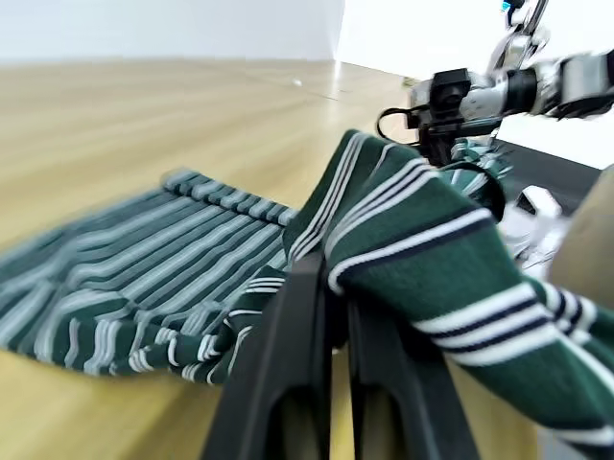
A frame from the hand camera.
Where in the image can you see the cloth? 404,240
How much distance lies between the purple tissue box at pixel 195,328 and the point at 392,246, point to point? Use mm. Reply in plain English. I don't see any purple tissue box in this image.
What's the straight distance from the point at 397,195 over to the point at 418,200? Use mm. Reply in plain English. Looks like 6 mm.
